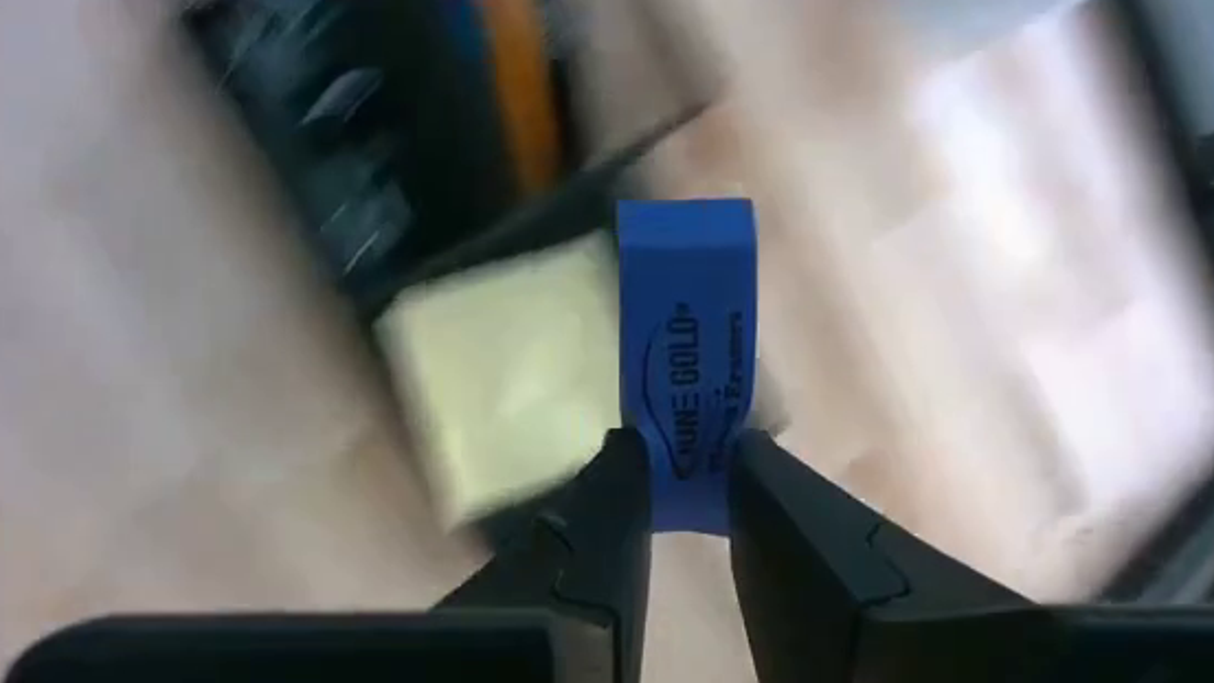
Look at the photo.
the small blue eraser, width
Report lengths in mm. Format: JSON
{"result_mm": 19}
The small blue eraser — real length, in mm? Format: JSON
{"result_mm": 47}
